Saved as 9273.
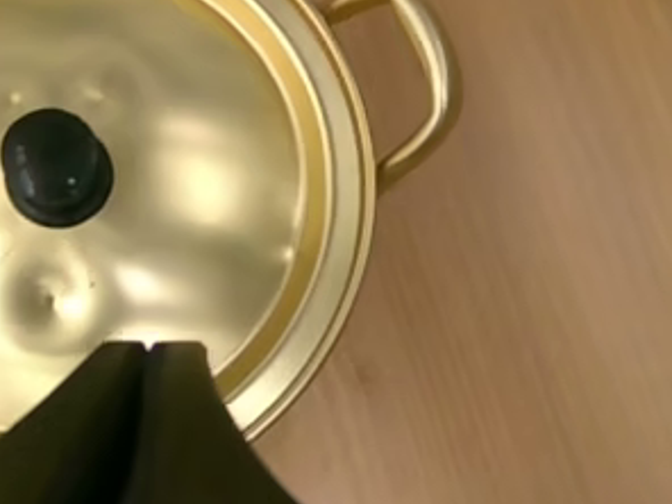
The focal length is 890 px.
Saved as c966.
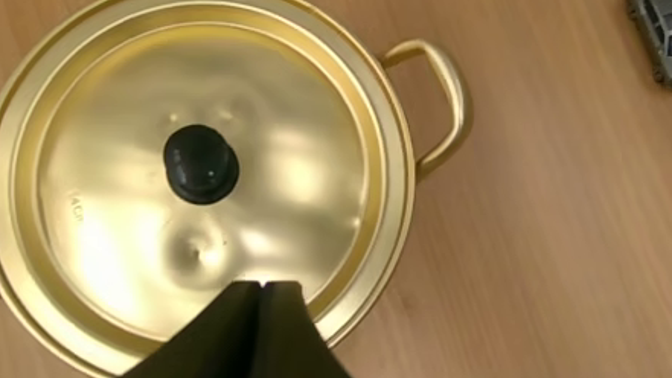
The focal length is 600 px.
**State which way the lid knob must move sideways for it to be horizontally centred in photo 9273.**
right

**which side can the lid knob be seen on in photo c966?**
left

